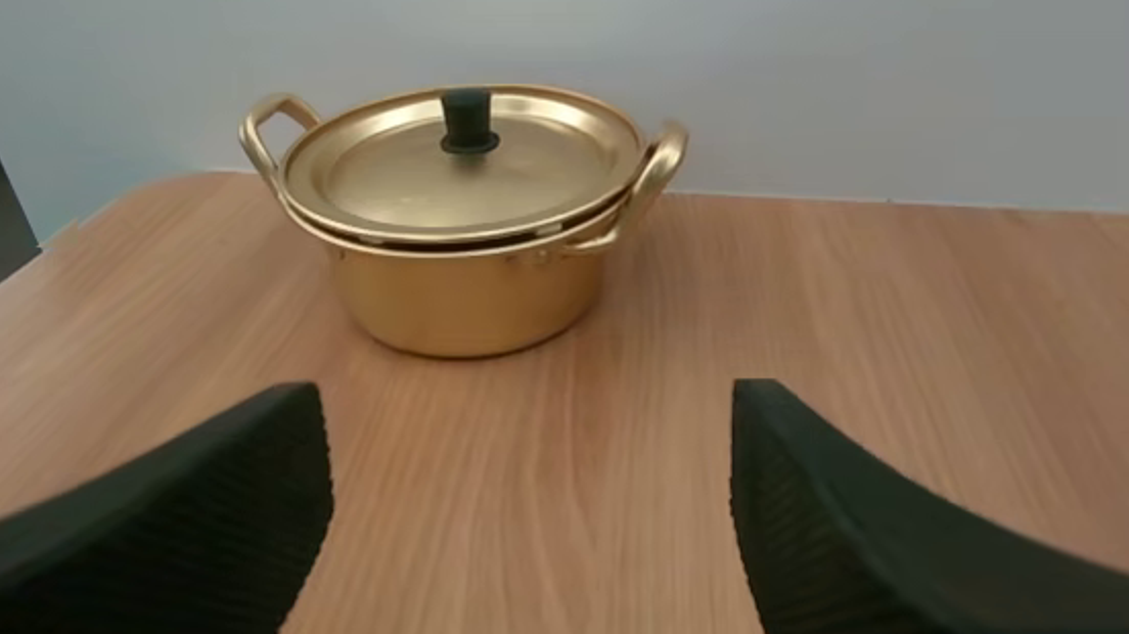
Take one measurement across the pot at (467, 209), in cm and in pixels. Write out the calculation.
Actual span ≈ 12.2 cm
Opposite edges: (461, 88), (471, 357)
Span in pixels = √((471 − 461)² + (357 − 88)²) = 269 px
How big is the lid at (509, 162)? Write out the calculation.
Actual span ≈ 15.9 cm
Opposite edges: (283, 177), (640, 154)
Span in pixels = √((640 − 283)² + (177 − 154)²) = 358 px
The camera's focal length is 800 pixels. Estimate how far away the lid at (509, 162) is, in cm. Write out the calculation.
Depth = focal length × actual span / span in pixels = 800 × 15.9 / 358 = 35.5 cm
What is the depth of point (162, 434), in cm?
31.9
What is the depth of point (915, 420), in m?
0.326
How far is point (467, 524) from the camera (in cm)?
28.1
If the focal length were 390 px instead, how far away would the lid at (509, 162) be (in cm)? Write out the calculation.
Depth = focal length × actual span / span in pixels = 390 × 15.9 / 358 = 17.3 cm
